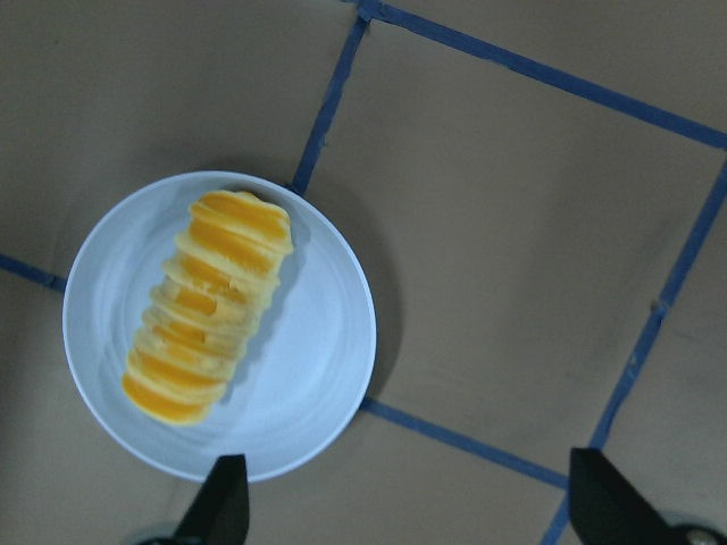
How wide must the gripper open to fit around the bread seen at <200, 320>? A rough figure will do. 6 centimeters.
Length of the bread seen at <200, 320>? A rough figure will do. 15 centimeters.
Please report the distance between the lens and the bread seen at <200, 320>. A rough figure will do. 30 centimeters.
